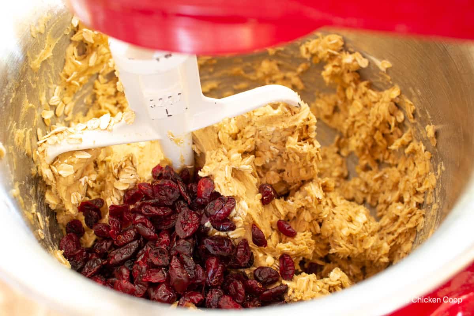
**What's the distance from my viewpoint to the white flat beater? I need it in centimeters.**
31.8

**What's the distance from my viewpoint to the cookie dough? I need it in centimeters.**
37.5

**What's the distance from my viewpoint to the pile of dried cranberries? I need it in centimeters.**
33.0

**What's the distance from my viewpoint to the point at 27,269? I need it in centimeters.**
25.5

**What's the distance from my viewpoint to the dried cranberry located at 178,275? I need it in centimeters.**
31.5

